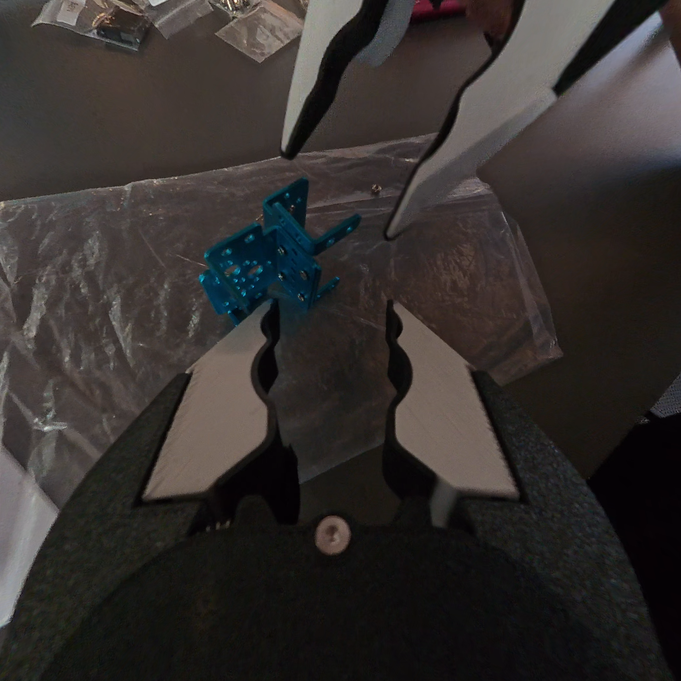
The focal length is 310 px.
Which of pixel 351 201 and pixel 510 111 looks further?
pixel 351 201

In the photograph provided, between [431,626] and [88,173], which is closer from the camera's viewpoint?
[431,626]

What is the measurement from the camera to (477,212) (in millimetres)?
205

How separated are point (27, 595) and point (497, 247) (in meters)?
0.234

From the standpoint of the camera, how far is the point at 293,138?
0.119m

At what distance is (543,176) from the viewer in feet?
0.741

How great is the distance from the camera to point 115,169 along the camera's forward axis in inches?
6.55

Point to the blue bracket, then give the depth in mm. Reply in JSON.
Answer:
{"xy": [273, 260], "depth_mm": 136}

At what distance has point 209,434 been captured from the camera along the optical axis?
0.240ft

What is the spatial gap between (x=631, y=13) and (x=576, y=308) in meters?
0.155

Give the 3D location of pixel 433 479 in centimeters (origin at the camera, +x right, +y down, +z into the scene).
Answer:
(1.9, 2.9, 6.6)

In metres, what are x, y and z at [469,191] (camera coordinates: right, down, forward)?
(0.086, -0.101, 0.208)

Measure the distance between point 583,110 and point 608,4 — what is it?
0.801ft

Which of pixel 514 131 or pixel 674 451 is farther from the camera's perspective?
pixel 674 451

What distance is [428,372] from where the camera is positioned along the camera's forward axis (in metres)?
0.093

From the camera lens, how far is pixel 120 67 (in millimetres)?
184

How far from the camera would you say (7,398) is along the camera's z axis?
0.130 meters

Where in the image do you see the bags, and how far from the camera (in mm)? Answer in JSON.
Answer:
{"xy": [158, 4], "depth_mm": 198}

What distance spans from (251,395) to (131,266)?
0.119 metres
